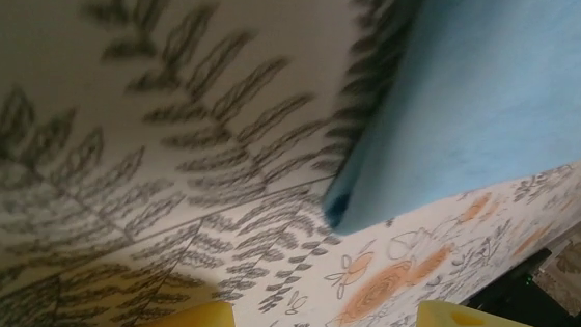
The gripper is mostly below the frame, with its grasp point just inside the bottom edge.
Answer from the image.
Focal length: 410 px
TCP approach offset of the blue cloth seen at (521,79)	0.022m
alignment offset from the gripper's centerline to the blue cloth seen at (521,79)	right by 0.044m and up by 0.051m
